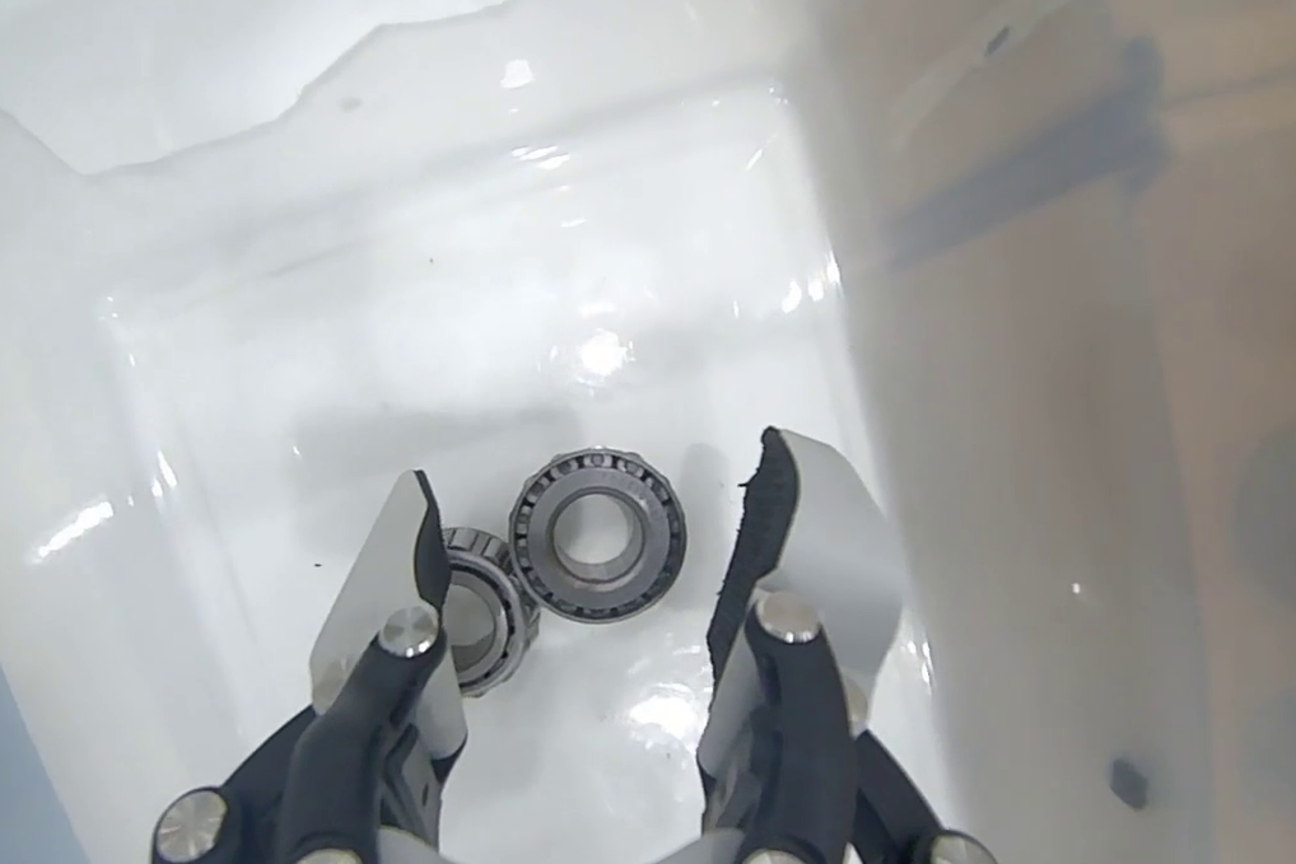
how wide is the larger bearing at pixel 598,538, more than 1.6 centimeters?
Yes.
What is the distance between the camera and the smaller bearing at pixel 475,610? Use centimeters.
13.0 centimeters.
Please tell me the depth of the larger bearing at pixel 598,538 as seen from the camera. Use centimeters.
13.8 centimeters.
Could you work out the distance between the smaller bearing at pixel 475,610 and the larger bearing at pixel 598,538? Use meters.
0.031 meters.
